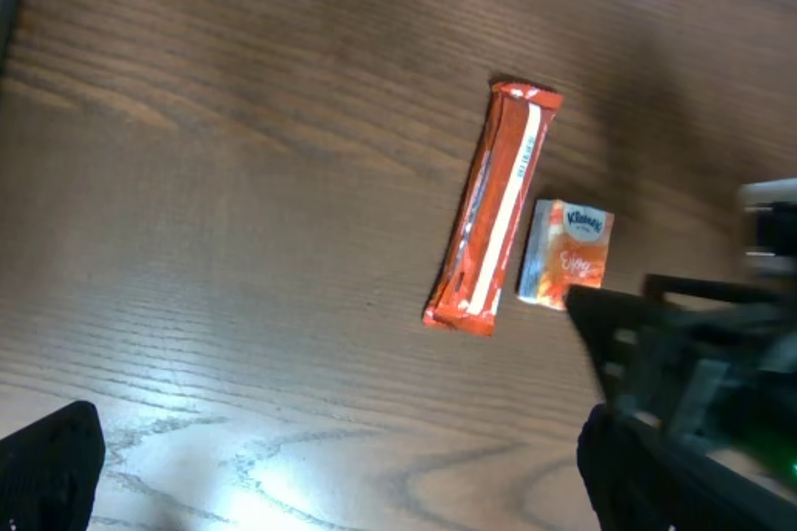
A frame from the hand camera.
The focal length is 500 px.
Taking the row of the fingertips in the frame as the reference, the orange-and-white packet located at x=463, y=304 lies above it.
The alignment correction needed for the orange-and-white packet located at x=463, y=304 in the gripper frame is 3 inches right and 4 inches down.
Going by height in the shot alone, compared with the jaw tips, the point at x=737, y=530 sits lower.
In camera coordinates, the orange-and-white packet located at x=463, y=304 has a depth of 14 inches.
